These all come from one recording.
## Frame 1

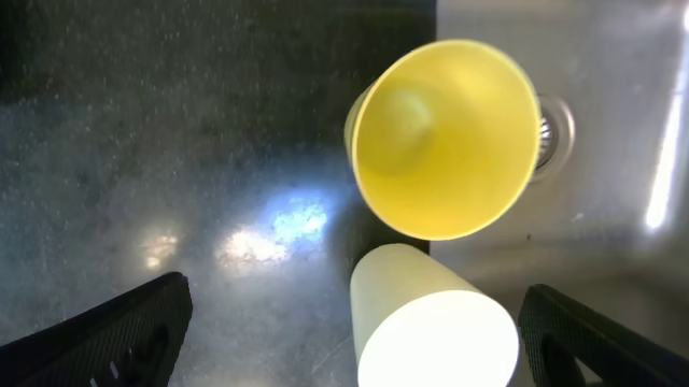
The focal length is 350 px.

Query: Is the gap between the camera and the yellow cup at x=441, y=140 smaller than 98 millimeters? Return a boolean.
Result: false
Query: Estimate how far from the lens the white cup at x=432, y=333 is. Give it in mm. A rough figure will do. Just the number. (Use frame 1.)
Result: 156
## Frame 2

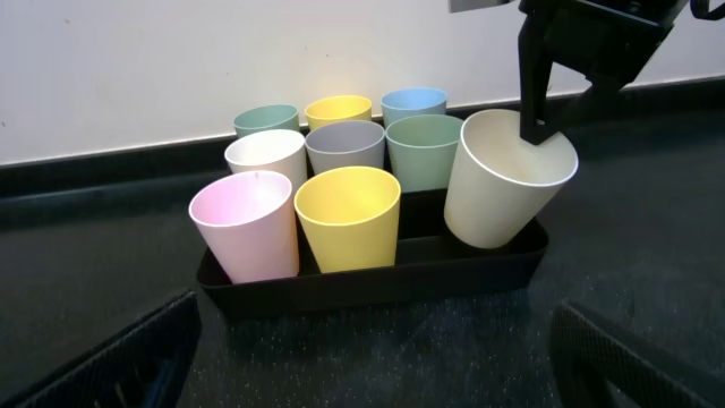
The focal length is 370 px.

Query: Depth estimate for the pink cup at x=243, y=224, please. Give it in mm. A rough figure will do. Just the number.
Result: 246
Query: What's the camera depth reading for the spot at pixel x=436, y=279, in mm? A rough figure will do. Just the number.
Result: 275
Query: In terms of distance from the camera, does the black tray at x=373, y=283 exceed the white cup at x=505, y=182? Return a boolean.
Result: true
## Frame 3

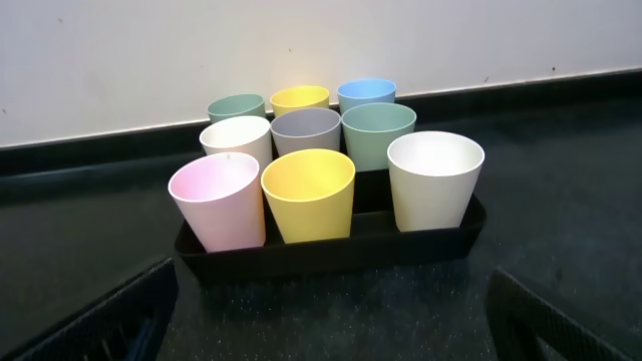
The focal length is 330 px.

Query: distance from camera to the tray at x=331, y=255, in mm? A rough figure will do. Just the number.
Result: 277
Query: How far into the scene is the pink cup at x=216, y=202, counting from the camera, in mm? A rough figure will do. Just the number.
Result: 247
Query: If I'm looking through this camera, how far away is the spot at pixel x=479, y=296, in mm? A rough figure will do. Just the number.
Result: 253
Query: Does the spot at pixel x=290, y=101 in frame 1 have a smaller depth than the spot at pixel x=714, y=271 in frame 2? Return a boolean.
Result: true
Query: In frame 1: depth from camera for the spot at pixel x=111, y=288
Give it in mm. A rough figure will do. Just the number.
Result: 207
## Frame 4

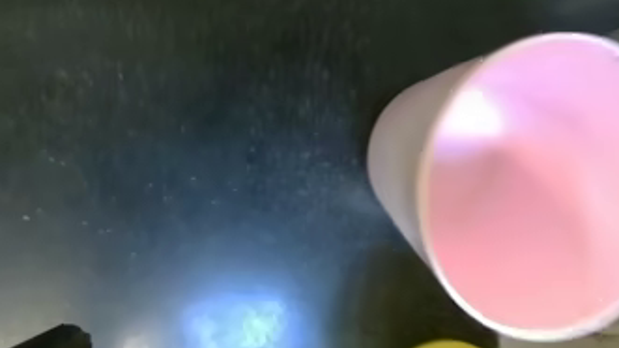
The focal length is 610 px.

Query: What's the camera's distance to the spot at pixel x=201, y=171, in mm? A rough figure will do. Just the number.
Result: 211
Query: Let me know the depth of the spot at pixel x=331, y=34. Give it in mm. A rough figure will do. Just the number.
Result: 215
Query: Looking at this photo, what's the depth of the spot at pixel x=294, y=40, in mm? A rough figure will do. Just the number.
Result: 212
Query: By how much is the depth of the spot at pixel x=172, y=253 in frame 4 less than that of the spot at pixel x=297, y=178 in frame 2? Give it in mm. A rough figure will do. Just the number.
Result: 135
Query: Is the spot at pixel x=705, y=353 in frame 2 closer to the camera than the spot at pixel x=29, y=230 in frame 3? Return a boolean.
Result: true
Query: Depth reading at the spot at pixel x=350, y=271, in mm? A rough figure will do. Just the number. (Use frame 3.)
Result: 289
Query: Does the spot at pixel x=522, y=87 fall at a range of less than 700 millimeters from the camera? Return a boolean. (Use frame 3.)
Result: true
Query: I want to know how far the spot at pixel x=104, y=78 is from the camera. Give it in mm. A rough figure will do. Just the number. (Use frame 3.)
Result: 466
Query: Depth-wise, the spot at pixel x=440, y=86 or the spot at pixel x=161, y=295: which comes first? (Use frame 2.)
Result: spot at pixel x=161, y=295
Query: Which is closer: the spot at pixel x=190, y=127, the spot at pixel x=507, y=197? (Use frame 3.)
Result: spot at pixel x=507, y=197
